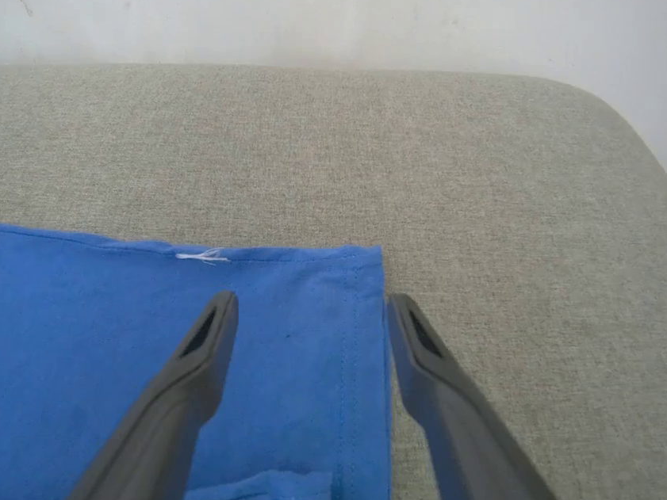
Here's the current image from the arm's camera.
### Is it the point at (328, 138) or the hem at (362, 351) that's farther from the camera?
The point at (328, 138)

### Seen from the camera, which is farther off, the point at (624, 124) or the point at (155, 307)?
The point at (624, 124)

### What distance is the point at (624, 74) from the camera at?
Approx. 17.9 inches

